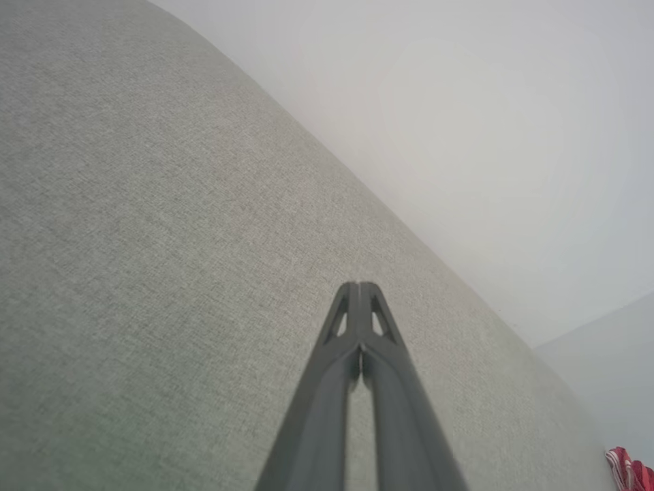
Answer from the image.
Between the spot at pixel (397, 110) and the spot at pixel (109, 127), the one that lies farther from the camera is the spot at pixel (397, 110).
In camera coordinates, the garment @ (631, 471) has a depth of 14.5 inches.
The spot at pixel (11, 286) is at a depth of 5.8 inches.
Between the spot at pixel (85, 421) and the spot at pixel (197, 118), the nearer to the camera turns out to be the spot at pixel (85, 421).
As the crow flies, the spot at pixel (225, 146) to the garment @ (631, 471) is 23.5 inches.
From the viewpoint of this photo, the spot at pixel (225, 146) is 11.0 inches away.
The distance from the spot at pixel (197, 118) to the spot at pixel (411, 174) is 16.2 inches.
